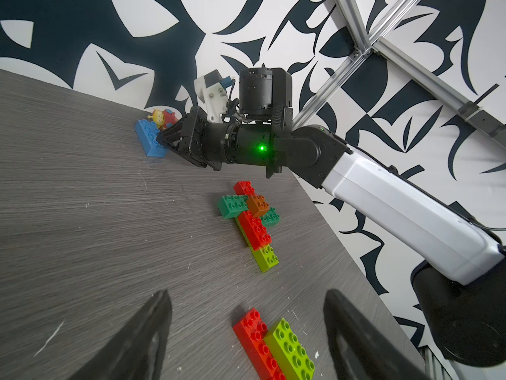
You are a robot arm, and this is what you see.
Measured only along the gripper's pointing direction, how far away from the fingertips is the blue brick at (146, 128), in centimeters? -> 31.7 centimeters.
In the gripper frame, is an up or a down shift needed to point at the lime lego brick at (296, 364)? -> Down.
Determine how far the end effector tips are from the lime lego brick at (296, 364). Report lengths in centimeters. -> 22.8 centimeters.
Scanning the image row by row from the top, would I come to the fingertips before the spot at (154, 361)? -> Yes.
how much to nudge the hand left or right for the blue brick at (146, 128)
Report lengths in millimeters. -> 173 millimeters left.
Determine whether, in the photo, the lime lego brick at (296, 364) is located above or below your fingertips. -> Below.
